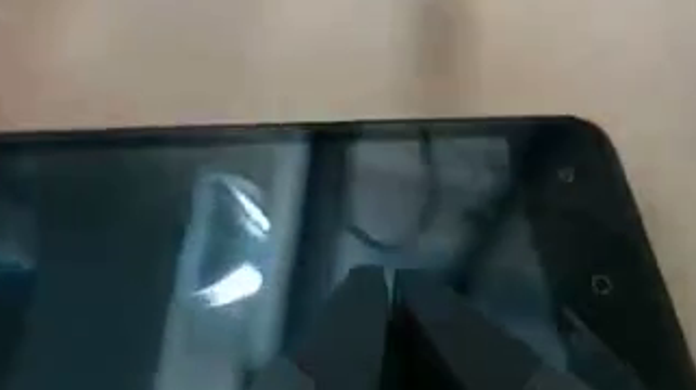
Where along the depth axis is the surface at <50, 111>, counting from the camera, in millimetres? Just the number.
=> 138
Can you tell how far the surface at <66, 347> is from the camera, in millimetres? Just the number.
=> 115
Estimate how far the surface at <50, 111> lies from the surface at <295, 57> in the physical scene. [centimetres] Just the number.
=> 5.2
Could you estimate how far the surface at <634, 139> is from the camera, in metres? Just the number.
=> 0.152
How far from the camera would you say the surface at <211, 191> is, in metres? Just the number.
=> 0.132
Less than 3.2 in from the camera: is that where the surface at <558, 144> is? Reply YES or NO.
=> NO
